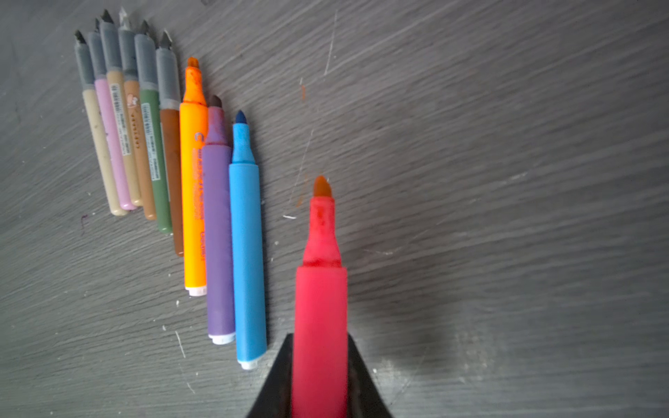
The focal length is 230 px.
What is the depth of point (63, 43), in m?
0.179
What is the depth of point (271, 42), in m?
0.123
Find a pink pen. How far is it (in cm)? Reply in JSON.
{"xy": [94, 37], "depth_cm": 15.1}
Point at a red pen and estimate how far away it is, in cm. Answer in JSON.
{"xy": [319, 395], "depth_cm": 6.1}
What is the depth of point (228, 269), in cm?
12.2
